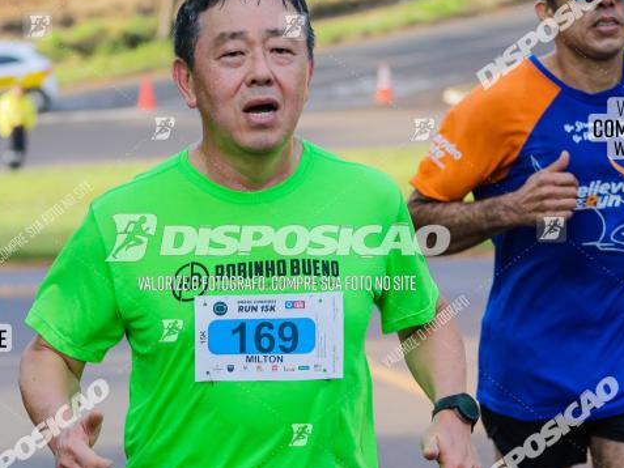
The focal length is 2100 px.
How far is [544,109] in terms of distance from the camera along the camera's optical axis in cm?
583

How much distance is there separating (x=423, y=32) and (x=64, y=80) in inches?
308

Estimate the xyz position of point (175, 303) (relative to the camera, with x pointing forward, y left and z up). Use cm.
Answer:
(413, 27, -14)

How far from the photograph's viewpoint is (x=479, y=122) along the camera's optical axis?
5869 millimetres

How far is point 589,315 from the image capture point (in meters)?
5.80

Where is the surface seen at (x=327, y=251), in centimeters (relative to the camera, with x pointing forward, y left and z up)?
(417, -3, -4)

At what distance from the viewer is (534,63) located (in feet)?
19.4

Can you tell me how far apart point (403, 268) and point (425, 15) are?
139 ft

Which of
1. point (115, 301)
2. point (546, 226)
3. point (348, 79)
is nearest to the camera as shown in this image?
point (115, 301)

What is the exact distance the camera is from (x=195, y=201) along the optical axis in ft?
13.7

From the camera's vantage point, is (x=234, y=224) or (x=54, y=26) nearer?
(x=234, y=224)

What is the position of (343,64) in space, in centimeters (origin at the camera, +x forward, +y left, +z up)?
(4225, -63, 341)

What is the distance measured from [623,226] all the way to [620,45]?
1.64 ft

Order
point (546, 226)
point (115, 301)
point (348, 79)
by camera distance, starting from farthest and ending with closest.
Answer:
point (348, 79) → point (546, 226) → point (115, 301)

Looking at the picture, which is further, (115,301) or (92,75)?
(92,75)

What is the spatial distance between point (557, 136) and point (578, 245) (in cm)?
31

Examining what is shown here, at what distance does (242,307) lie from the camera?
4302 millimetres

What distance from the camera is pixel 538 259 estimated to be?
5.85 metres

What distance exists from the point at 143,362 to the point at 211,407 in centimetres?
18

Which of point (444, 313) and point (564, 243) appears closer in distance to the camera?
point (444, 313)

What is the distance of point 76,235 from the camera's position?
4.18m

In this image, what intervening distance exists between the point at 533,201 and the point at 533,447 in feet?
2.51

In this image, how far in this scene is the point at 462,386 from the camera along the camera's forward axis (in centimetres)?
437
